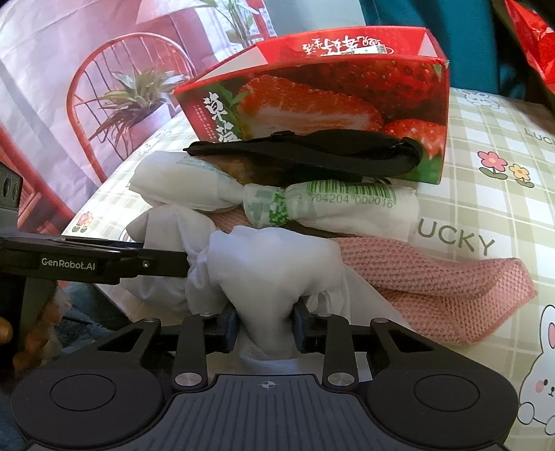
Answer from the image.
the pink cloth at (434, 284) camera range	5.2 in
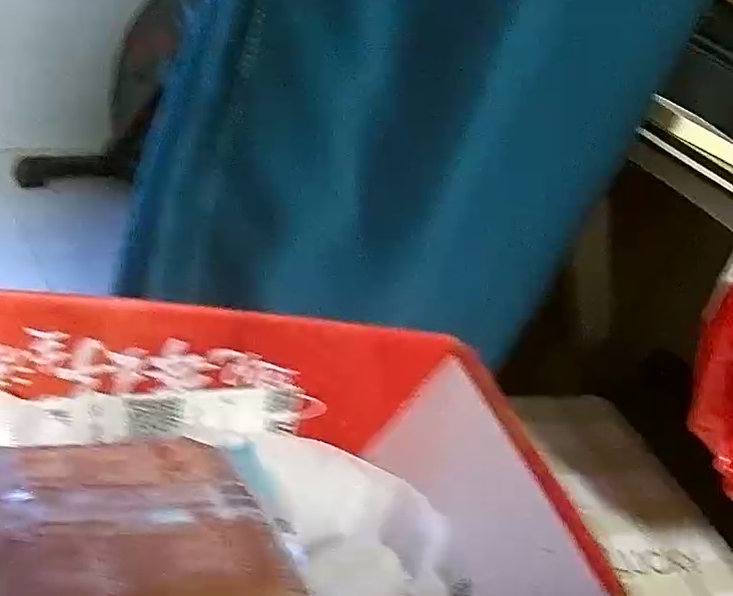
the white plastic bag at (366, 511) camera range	10.9 in
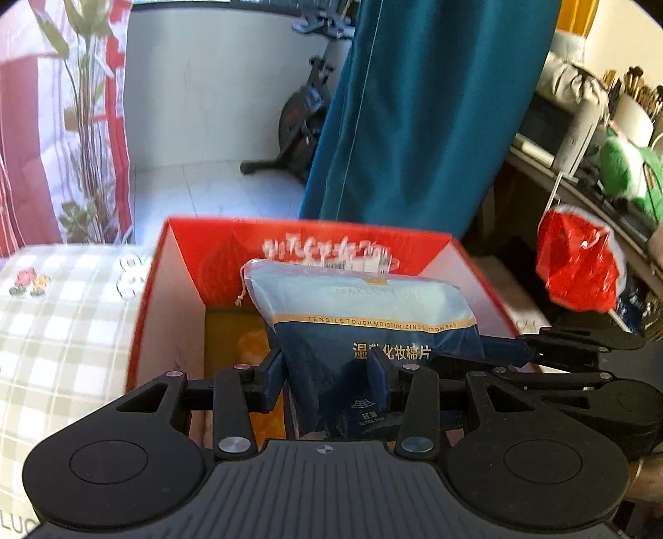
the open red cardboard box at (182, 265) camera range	10.7 in
